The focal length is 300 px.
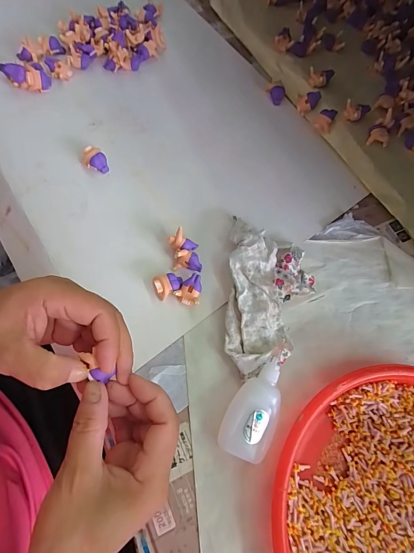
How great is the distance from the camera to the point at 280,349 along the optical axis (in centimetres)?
27.2

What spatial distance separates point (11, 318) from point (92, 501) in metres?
0.125

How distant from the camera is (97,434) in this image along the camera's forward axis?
19.7 cm

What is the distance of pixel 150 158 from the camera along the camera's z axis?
36.4 centimetres

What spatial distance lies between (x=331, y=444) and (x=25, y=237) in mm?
371

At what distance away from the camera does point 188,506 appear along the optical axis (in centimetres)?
25.0

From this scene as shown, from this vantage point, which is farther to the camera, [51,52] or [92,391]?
[51,52]

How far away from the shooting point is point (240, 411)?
0.252 metres

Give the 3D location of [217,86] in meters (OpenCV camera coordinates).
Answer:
(0.014, -0.253, 0.395)

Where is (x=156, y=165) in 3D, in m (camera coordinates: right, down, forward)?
(-0.062, -0.135, 0.362)

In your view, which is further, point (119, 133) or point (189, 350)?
point (119, 133)

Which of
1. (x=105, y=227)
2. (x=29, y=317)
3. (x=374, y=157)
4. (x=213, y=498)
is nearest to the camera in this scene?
(x=29, y=317)

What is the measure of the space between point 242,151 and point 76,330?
285 mm

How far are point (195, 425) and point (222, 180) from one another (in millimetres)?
272

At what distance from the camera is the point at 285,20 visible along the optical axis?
419 mm

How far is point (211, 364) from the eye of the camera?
28.7cm

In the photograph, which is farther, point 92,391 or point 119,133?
point 119,133

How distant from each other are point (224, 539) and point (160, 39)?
569mm

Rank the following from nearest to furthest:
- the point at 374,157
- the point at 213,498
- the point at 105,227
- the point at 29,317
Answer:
the point at 29,317 → the point at 213,498 → the point at 105,227 → the point at 374,157

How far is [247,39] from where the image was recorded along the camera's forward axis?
43.0cm

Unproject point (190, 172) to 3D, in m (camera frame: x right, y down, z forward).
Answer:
(-0.020, -0.127, 0.364)

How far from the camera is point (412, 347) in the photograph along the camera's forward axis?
30.5cm

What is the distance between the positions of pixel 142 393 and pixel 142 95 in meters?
0.373
